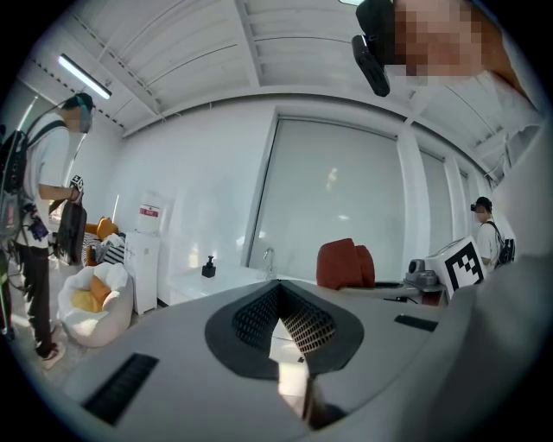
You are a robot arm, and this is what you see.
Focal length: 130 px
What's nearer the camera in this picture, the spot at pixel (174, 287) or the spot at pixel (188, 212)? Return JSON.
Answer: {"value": "spot at pixel (174, 287)"}
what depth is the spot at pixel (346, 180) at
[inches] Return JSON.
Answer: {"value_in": 48.4}
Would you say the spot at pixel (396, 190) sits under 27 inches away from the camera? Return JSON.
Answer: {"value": false}
